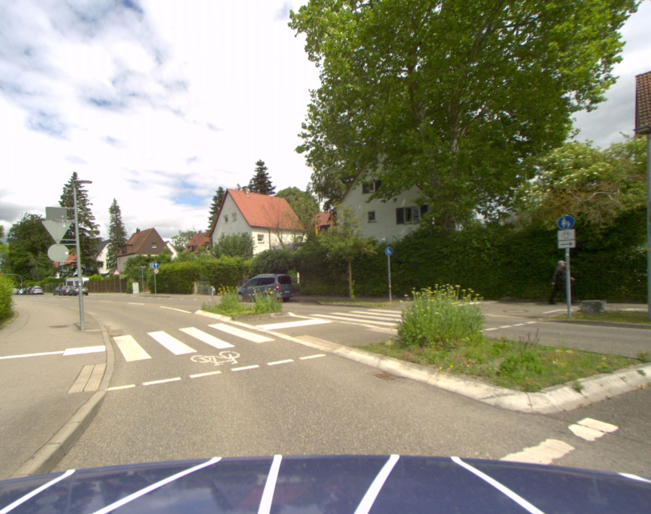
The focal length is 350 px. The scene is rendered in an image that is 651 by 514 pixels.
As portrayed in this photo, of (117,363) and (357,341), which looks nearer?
(117,363)

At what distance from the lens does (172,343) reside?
9036 mm

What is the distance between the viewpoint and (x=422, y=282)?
18826 millimetres

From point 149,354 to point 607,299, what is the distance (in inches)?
657

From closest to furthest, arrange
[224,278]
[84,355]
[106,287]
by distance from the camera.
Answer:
[84,355] < [224,278] < [106,287]

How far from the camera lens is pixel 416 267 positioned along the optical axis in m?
19.0

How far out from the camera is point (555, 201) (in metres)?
14.7

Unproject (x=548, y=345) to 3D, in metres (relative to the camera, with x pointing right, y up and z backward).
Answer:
(4.91, -2.02, -8.43)

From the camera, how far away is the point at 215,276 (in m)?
29.5

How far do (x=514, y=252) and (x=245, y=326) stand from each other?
480 inches

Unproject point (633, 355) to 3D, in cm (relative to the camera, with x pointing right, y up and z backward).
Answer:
(589, -195, -750)

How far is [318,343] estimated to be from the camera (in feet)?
28.2

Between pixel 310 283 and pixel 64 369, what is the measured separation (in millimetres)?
17733

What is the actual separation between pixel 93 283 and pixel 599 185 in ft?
200

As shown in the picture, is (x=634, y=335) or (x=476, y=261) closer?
(x=634, y=335)

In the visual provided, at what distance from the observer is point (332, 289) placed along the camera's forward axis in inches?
882

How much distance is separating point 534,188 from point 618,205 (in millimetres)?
2845

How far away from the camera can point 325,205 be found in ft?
150

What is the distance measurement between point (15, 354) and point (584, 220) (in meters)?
19.3

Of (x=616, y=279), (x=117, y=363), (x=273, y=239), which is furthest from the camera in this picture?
(x=273, y=239)

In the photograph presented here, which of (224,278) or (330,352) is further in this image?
(224,278)

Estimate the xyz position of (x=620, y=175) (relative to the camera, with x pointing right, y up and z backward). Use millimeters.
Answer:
(10557, 2909, -14539)

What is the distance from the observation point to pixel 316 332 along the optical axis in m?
10.3
